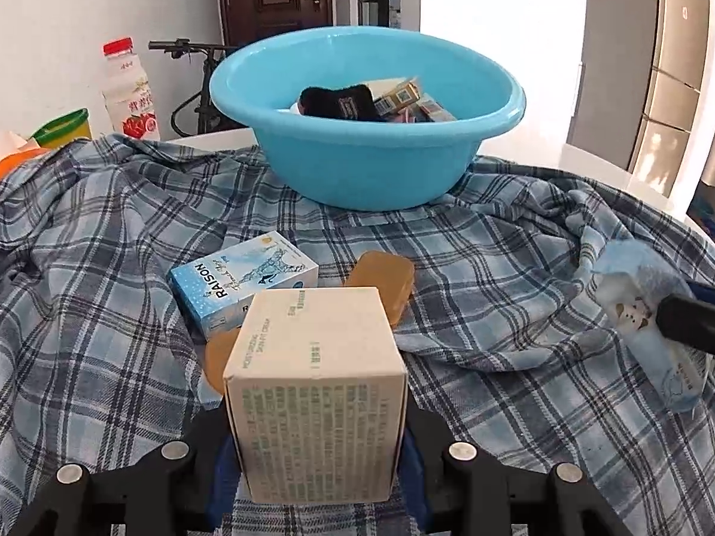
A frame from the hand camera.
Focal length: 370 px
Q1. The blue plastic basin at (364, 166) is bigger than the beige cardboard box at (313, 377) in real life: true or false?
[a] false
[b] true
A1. [b]

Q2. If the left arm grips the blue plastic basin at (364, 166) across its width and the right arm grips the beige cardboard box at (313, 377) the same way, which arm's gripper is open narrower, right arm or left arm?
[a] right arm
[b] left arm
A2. [a]

